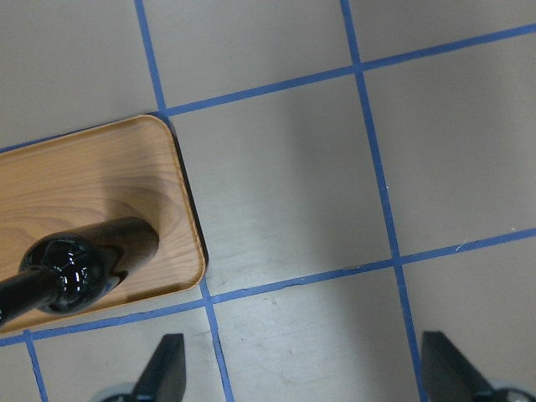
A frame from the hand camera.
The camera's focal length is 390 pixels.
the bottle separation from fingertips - 0.23m.
